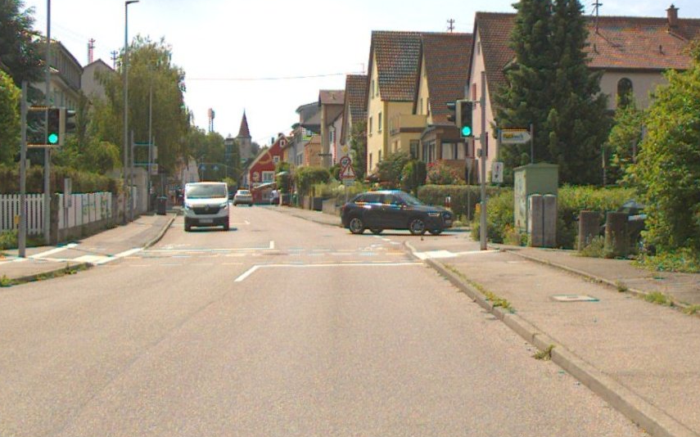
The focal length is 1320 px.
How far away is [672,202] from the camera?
22.8m

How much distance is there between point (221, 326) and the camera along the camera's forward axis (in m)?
15.0

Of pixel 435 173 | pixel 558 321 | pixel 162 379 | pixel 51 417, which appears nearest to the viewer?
pixel 51 417

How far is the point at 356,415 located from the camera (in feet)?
29.2

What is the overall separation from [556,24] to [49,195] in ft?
89.9

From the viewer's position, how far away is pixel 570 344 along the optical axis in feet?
39.5

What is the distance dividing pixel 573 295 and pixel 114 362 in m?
7.75

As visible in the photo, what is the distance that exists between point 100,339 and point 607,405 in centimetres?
636

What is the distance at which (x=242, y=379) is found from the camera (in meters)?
10.7

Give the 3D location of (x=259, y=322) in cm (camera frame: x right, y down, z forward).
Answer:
(-104, 115, 1546)

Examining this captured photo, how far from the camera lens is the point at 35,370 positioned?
36.8ft

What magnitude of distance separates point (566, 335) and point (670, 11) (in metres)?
65.2

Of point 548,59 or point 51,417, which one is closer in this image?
point 51,417

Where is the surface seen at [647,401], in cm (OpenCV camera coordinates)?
(195, 115, 868)

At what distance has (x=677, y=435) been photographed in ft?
25.0

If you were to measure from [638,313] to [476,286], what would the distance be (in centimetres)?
534

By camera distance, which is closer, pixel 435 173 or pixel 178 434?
pixel 178 434

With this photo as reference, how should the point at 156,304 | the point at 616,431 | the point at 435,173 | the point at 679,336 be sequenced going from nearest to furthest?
the point at 616,431
the point at 679,336
the point at 156,304
the point at 435,173

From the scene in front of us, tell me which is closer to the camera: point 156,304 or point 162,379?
point 162,379

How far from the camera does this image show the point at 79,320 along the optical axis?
1594cm

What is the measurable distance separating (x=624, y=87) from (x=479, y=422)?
64233 mm

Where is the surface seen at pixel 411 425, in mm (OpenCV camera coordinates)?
(394, 1255, 8439)

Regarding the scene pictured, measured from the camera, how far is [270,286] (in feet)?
72.5
